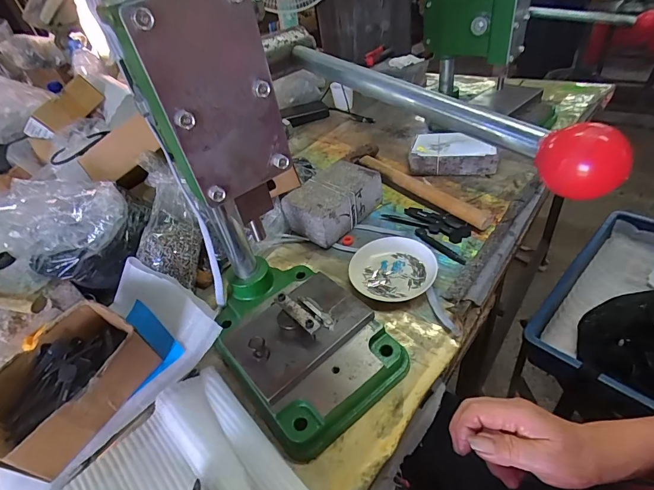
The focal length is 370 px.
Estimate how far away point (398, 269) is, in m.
0.521
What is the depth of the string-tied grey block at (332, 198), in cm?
63.6
